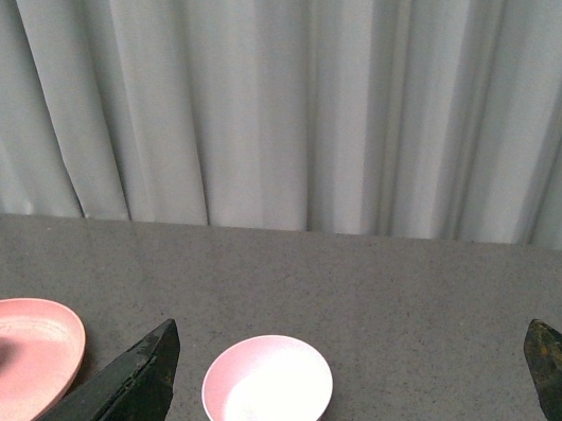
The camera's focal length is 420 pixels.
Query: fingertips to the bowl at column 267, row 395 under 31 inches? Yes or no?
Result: yes
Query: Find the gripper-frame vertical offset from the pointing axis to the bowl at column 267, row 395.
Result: down: 11.6 inches
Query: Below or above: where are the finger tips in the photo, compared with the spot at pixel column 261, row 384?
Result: above
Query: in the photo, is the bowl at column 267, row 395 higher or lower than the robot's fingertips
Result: lower
